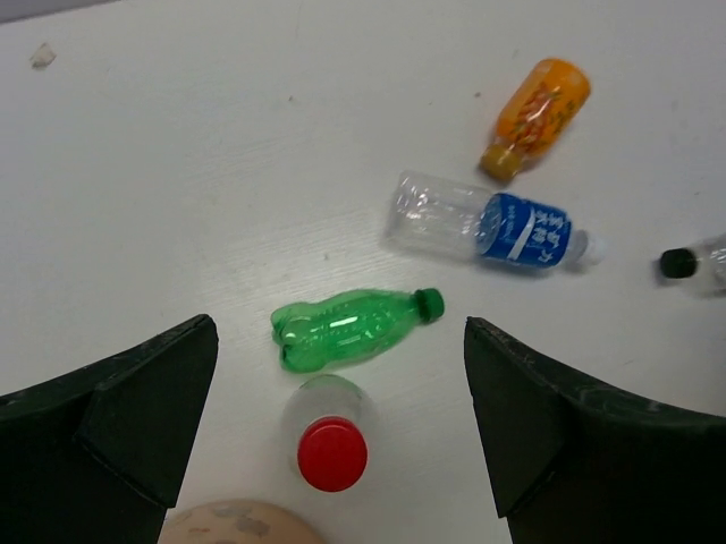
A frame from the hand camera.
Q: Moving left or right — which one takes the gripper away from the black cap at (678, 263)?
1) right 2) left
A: 2
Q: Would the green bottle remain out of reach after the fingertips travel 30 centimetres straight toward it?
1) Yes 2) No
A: 2
